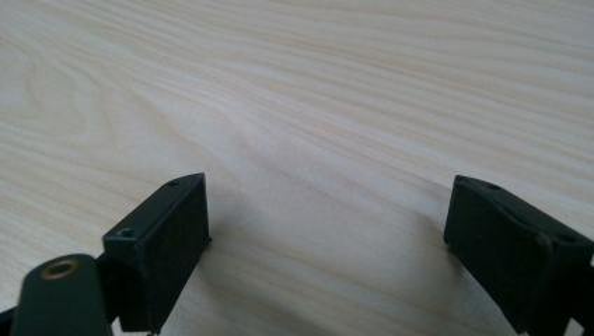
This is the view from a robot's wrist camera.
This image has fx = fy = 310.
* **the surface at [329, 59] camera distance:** 14.3 cm.
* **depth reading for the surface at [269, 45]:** 14.8 cm.
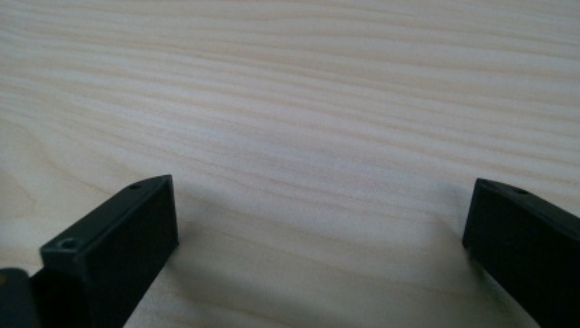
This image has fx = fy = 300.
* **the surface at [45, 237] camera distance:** 9.6 cm.
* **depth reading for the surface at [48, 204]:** 10.1 cm.
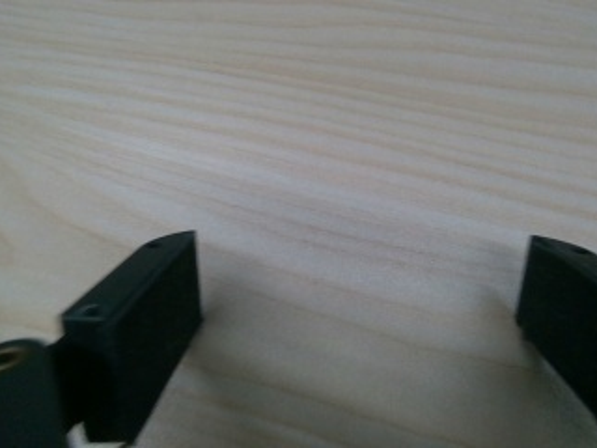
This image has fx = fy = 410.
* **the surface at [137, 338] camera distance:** 6.4 cm.
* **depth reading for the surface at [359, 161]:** 12.3 cm.
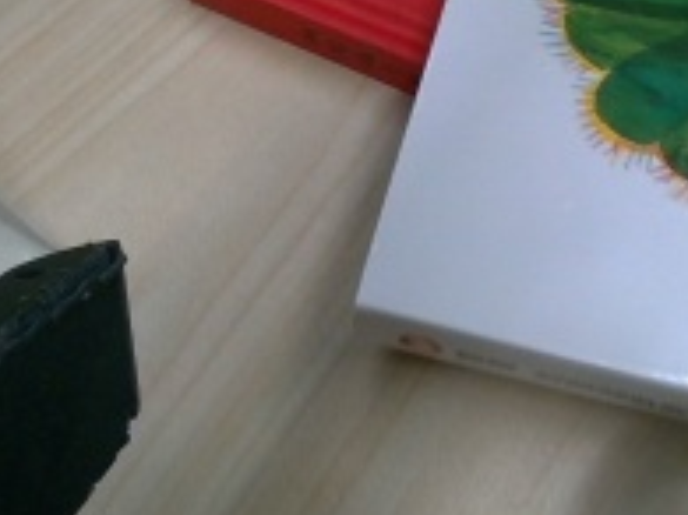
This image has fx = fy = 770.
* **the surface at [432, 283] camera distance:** 10.9 cm.
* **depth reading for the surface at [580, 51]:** 12.5 cm.
